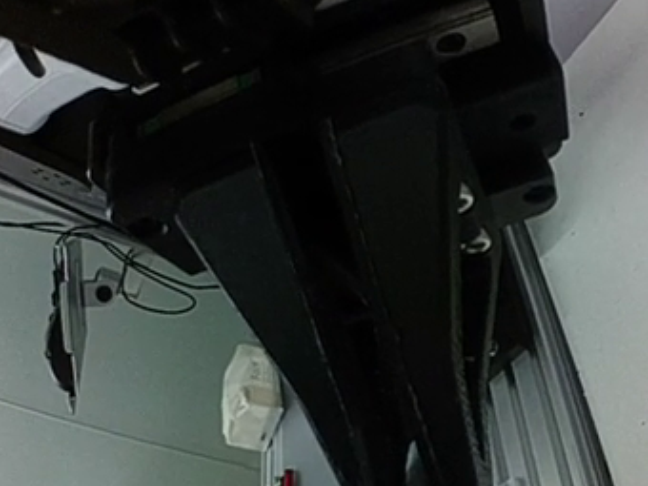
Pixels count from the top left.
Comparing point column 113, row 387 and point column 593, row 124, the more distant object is point column 113, row 387.
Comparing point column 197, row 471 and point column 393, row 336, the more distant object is point column 197, row 471.
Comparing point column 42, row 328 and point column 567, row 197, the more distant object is point column 42, row 328.
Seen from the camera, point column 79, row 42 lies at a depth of 8.2 centimeters.
